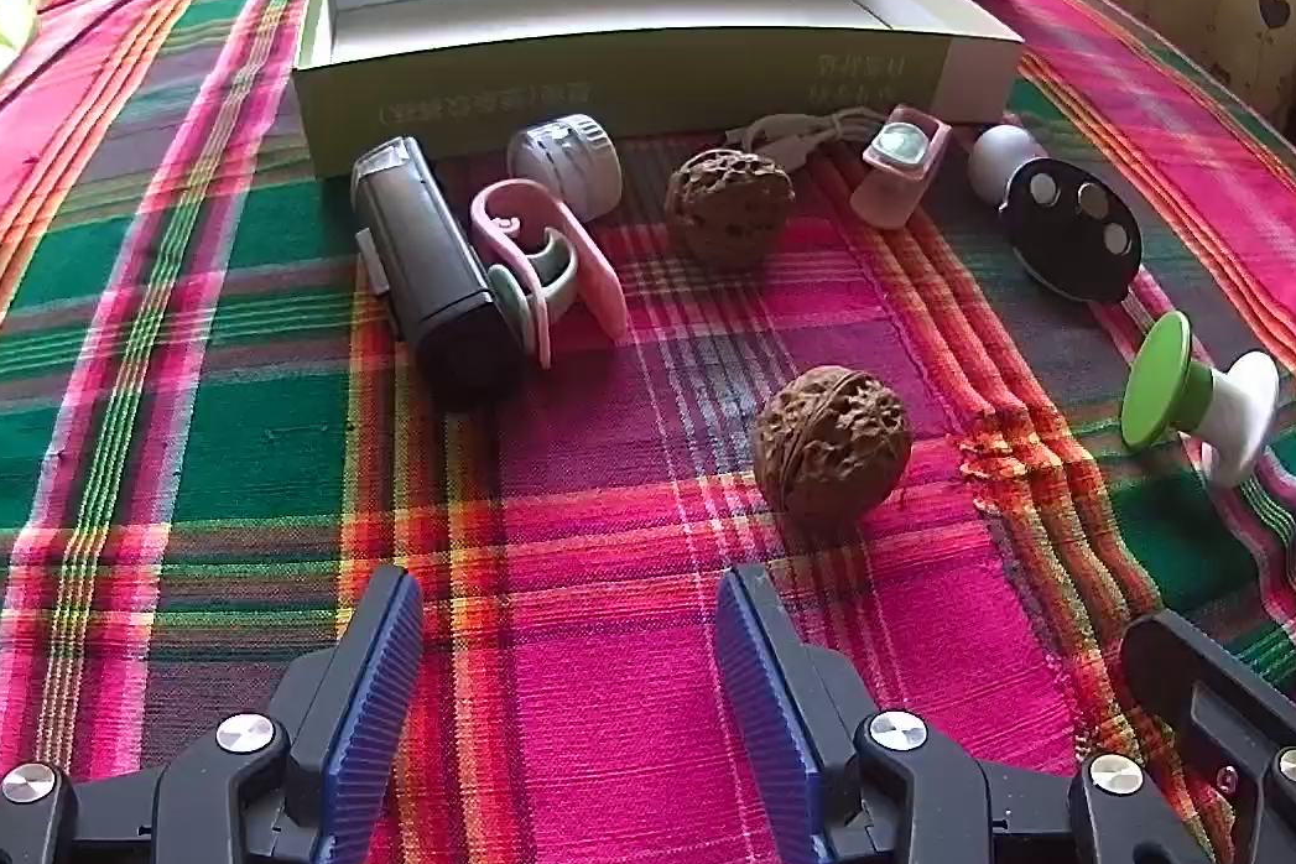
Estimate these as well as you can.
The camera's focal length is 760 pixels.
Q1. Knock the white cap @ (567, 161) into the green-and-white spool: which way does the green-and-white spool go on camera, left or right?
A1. right

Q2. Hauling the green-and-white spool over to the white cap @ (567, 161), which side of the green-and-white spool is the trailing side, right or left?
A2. right

